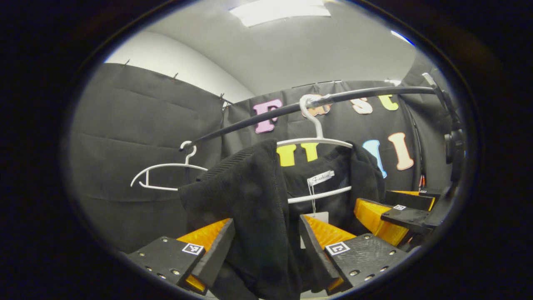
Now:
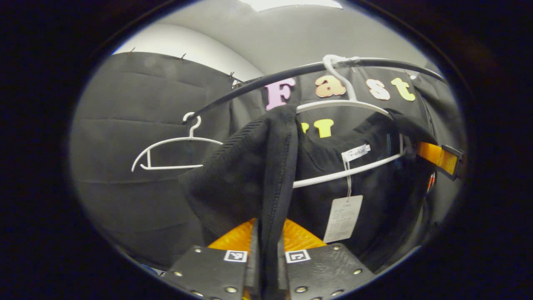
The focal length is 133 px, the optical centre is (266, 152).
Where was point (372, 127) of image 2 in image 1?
[338, 155]
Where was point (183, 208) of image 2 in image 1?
[181, 227]
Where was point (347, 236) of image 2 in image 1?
hidden
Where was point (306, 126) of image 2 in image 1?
[294, 148]
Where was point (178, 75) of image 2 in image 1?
[171, 96]
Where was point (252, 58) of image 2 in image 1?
[241, 78]
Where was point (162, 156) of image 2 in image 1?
[160, 177]
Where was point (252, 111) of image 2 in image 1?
[242, 133]
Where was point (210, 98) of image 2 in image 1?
[202, 122]
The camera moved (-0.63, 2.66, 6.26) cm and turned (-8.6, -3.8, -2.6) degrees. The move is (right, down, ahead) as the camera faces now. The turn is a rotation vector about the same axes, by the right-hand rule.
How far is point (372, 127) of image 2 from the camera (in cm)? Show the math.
Same point in image 1: (338, 155)
Lens distortion: too large to triangulate
Depth ≈ 16.0 cm
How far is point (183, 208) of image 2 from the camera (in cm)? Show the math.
Same point in image 1: (181, 227)
Lens distortion: too large to triangulate
Depth ≈ 69.5 cm
